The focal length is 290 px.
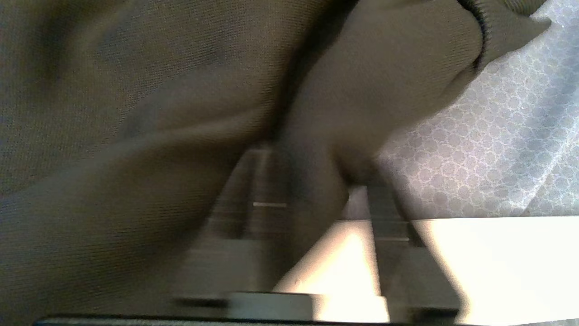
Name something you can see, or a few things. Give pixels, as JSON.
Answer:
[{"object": "sheet", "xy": [497, 150]}]

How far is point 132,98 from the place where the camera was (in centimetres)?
10.5

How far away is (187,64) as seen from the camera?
0.106 meters
